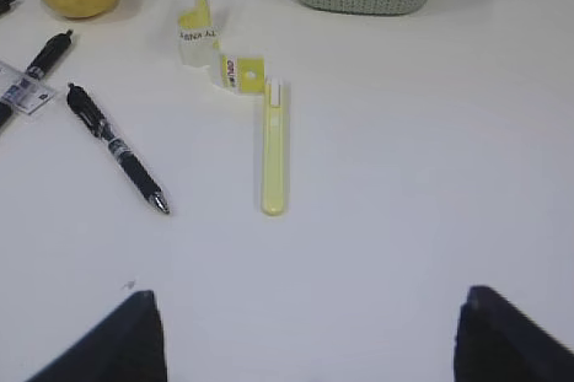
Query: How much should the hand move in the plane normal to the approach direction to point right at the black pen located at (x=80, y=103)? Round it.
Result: The gripper should go 16 cm left and 6 cm down.
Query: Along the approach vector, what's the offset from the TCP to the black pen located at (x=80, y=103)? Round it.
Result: Around 33 cm forward.
